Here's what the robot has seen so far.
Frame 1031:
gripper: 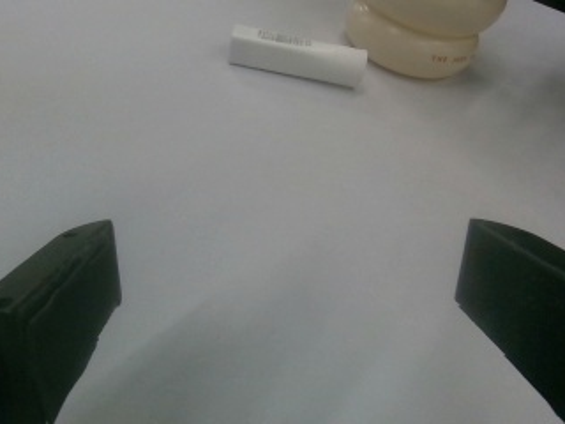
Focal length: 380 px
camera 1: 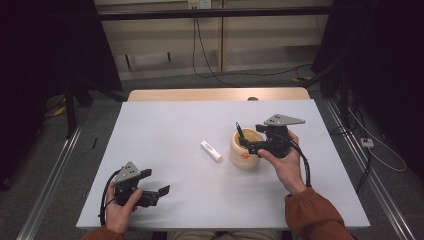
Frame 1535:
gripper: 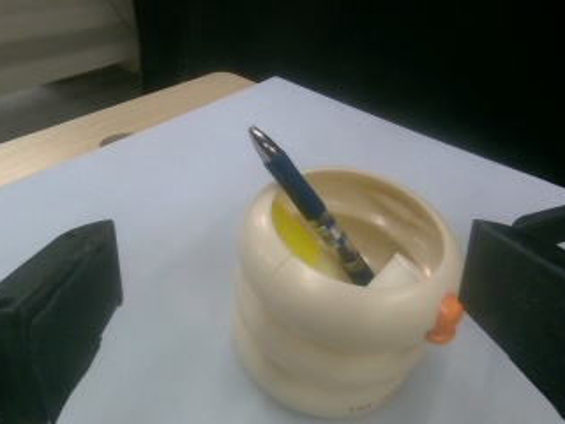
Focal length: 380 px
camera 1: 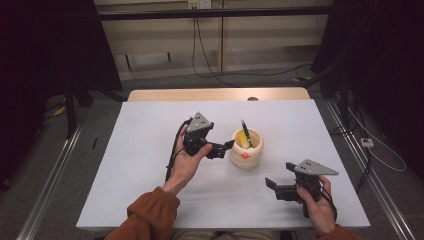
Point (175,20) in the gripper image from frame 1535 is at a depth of 1.370 meters.
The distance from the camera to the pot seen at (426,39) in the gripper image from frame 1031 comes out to 0.269 meters.
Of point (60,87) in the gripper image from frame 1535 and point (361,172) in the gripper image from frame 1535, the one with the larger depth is point (60,87) in the gripper image from frame 1535.
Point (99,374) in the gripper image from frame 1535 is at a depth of 0.201 meters.
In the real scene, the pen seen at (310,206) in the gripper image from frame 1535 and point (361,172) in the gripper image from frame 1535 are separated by 0.039 meters, point to point.
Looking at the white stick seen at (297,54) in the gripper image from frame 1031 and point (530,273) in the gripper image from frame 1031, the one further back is the white stick seen at (297,54) in the gripper image from frame 1031.
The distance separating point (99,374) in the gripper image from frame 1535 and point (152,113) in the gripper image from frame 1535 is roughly 0.347 meters.
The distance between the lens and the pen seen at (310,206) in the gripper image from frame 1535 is 0.187 meters.
